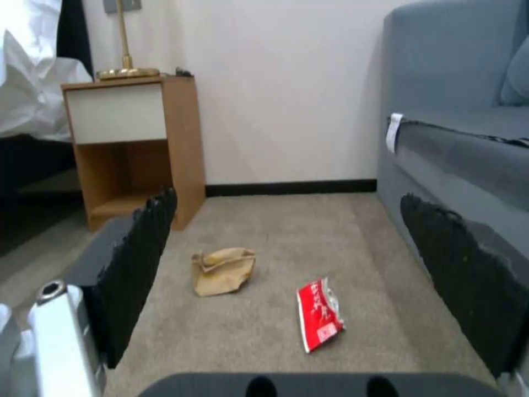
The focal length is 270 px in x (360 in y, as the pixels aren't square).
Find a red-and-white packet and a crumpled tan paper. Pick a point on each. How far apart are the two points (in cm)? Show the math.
Red-and-white packet: pixel (320, 315), depth ≈ 59.9 cm
Crumpled tan paper: pixel (223, 270), depth ≈ 74.7 cm
Offset across the image ≈ 24.4 cm
Depth offset = 74.7 - 59.9 = 14.8 cm
Distance = √(offset across the image² + depth offset²) = √(24.4² + 14.8²) = 28.5 cm
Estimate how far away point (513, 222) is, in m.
0.395
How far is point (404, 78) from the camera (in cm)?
97.7
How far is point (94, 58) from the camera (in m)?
1.271
